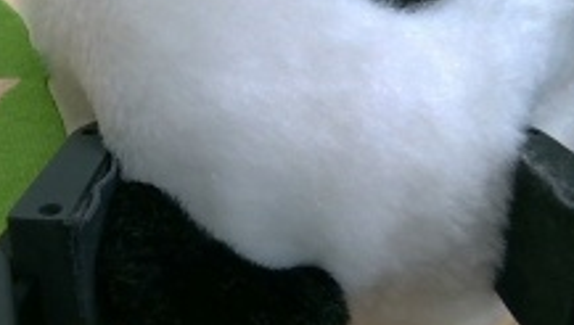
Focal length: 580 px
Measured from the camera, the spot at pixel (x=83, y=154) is 84 mm away.
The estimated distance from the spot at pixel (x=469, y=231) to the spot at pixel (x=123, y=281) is 50 mm.
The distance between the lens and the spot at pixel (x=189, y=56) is 89 mm.
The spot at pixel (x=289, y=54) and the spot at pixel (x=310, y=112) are 9 mm apart.
